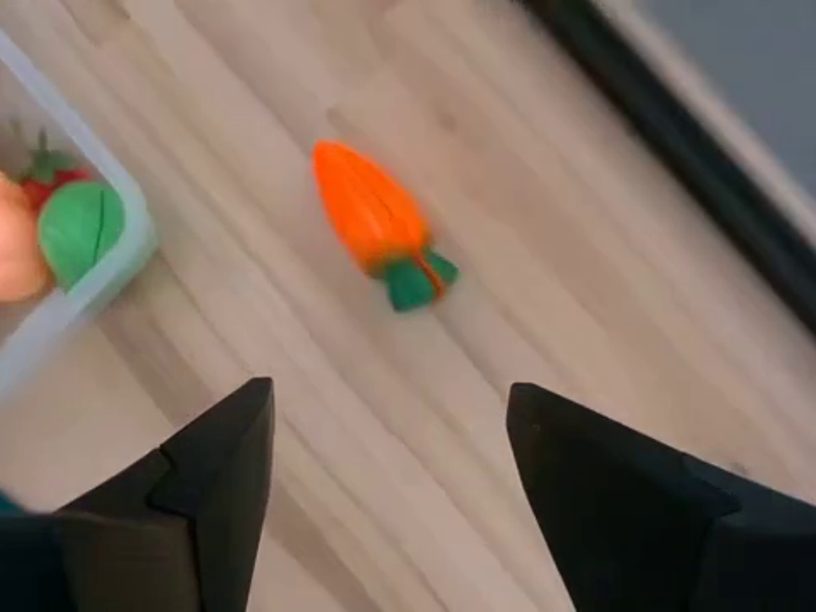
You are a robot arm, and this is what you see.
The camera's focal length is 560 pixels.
Prompt: Which side of the red strawberry located at (51,170) needs a block so the orange toy carrot can't slide sideways into it, right or left, from the camera's view?
Response: right

Prompt: Suppose an object were set at the exact midpoint of the orange toy carrot and the red strawberry located at (51,170). Would it show up right of the orange toy carrot in the image?
Response: no

